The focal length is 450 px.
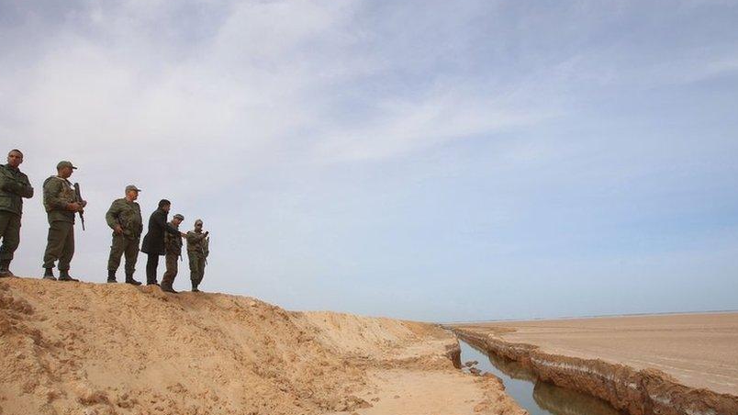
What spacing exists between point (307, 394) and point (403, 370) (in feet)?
17.9

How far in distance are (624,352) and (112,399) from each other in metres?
16.6

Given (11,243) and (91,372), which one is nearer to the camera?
(91,372)

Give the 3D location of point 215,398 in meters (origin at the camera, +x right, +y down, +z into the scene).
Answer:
(-2.32, 2.89, 6.72)

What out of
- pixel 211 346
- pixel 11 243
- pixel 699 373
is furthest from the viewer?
pixel 699 373

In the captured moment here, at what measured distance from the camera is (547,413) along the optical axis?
11976 mm

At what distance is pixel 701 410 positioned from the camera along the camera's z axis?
764cm

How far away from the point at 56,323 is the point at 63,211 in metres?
1.95

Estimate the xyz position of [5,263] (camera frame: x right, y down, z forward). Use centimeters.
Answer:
(-548, 86, 683)

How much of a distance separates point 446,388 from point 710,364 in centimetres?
723

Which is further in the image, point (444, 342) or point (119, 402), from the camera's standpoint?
point (444, 342)

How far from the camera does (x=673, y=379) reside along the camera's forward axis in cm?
908

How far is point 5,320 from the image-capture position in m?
5.26

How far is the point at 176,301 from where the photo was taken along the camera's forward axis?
928cm

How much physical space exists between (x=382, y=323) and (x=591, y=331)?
16205 mm

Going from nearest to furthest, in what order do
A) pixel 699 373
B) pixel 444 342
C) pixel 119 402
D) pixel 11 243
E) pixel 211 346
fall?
pixel 119 402 < pixel 11 243 < pixel 211 346 < pixel 699 373 < pixel 444 342

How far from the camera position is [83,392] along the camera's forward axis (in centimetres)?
511

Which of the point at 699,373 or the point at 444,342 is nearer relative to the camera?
the point at 699,373

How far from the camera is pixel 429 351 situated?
1984 cm

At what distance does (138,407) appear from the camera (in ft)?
18.3

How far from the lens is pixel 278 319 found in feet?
39.6

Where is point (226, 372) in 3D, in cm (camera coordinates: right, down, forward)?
(-243, 282, 760)

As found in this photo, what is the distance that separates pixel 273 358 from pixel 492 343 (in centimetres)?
2253
